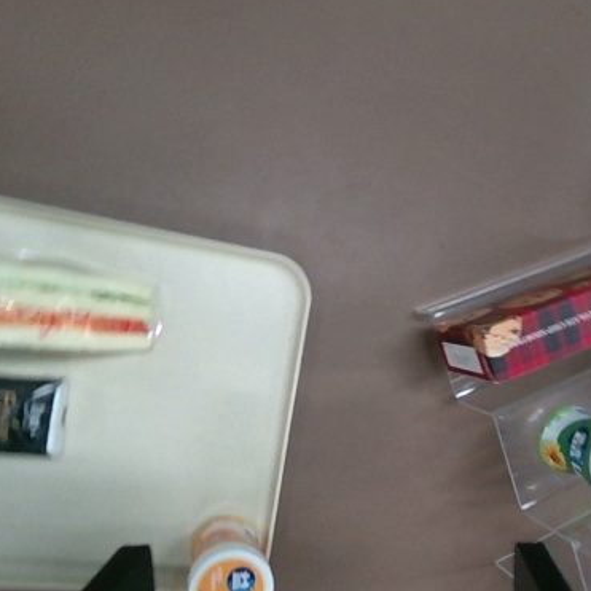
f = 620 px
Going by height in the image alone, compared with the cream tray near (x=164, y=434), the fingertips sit lower.
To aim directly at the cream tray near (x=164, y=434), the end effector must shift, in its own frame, down.
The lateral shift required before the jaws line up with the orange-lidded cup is 87 mm to the left.
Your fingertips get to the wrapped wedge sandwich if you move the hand 200 mm to the left, 47 mm up and 230 mm forward.
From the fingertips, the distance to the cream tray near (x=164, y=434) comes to 345 mm.
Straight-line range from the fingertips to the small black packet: 348 mm.
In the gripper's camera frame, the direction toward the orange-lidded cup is down.
